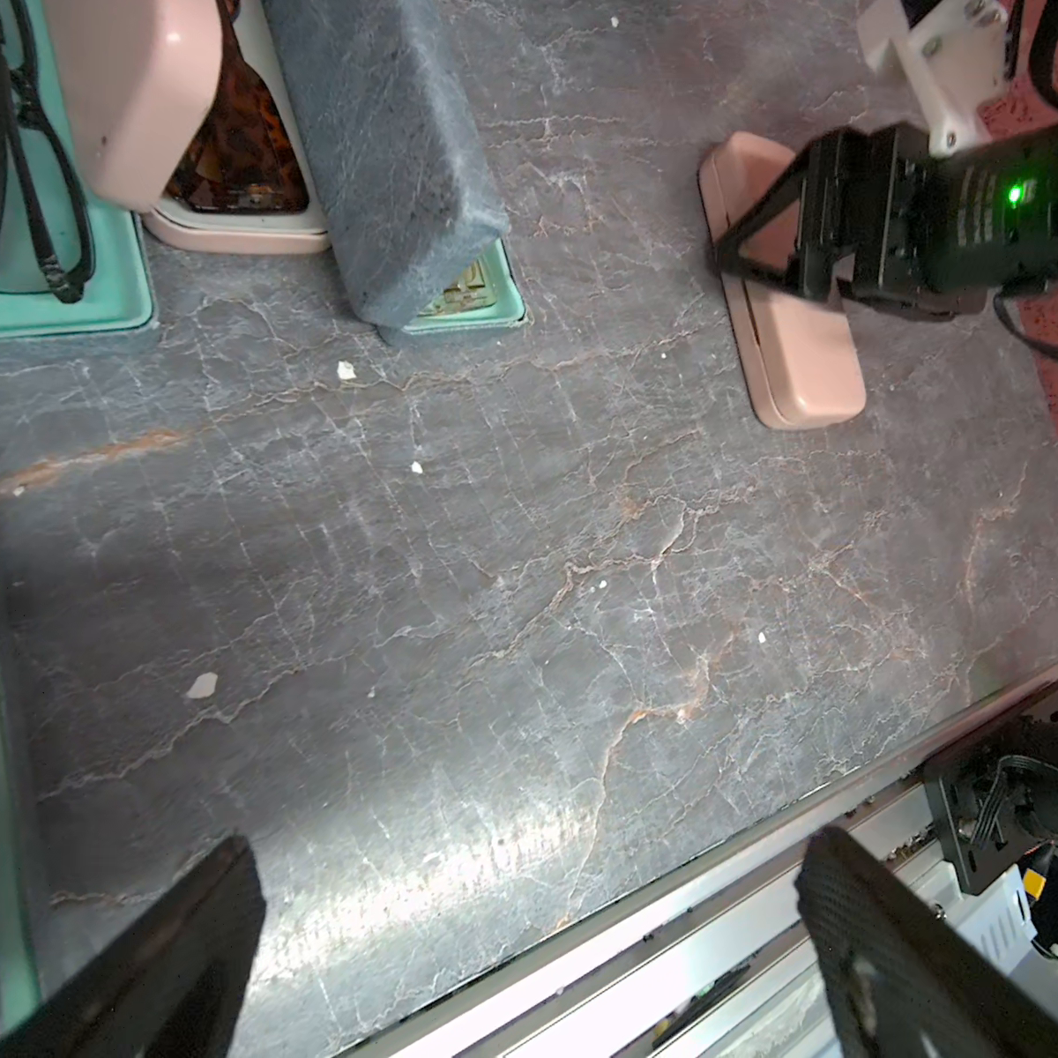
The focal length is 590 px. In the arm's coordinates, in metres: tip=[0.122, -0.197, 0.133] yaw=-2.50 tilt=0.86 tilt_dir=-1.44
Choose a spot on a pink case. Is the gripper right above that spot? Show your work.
Pink case: pixel (796, 346)
Going straight down, the gripper lands at: (350, 773)
Gap right in the picture ≈ 0.220 m
Gap up in the picture ≈ 0.195 m
Picture right, in the arm's axes = (cos(yaw), sin(yaw)) = (cos(-2.50), sin(-2.50)) = (-0.801, -0.598)
Picture up, in the arm's axes = (-sin(yaw), cos(yaw)) = (0.598, -0.801)
Move = gap right × picture right + gap up × picture up = 0.220 × (-0.801, -0.598) + 0.195 × (0.598, -0.801) = (-0.060, -0.288) m
Target = tip + move = (0.122, -0.197) + (-0.060, -0.288) = (0.062, -0.485) m
Length of the move = √((-0.060)² + (-0.288)²) = 0.294 m
Lined up (within 0.02 m)? 0.294 ≥ 0.02, so no
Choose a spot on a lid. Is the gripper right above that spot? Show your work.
Lid: pixel (137, 53)
Going straight down, the gripper lands at: (350, 773)
Gap right in the picture ≈ -0.079 m
Gap up in the picture ≈ 0.168 m
Picture right, in the arm's axes = (cos(yaw), sin(yaw)) = (cos(-2.50), sin(-2.50)) = (-0.801, -0.598)
Picture up, in the arm's axes = (-sin(yaw), cos(yaw)) = (0.598, -0.801)
Move = gap right × picture right + gap up × picture up = -0.079 × (-0.801, -0.598) + 0.168 × (0.598, -0.801) = (0.164, -0.087) m
Target = tip + move = (0.122, -0.197) + (0.164, -0.087) = (0.286, -0.284) m
Length of the move = √(0.164² + (-0.087)²) = 0.186 m
Lined up (within 0.02 m)? 0.186 ≥ 0.02, so no
